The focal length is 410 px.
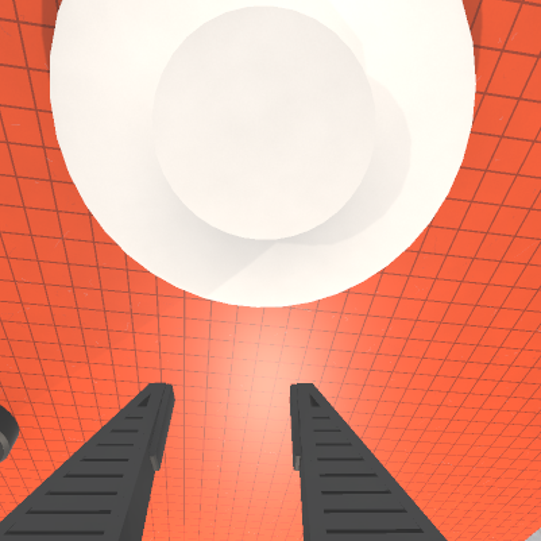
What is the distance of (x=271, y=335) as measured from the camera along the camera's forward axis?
0.283 meters

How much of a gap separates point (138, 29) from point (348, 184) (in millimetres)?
116

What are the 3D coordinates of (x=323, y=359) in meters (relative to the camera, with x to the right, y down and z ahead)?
(0.038, 0.066, 0.297)

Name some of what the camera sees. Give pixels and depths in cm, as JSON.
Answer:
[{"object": "plate", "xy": [262, 101], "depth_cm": 19.7}]

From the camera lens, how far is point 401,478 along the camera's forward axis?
1.286 ft

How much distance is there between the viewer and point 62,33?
17.2 cm

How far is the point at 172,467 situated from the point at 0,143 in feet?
0.991

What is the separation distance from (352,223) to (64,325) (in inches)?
7.91

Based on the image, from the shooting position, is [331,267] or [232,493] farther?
[232,493]

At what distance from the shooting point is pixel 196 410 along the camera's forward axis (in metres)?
0.329

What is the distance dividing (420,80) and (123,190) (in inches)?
5.81

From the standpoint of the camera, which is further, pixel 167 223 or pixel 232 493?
pixel 232 493

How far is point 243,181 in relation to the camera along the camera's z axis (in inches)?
8.57

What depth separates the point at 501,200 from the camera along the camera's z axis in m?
0.229

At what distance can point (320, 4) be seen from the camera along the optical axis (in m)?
0.175

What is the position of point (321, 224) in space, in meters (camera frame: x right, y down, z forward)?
(0.028, -0.025, 0.232)

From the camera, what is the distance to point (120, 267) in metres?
0.251
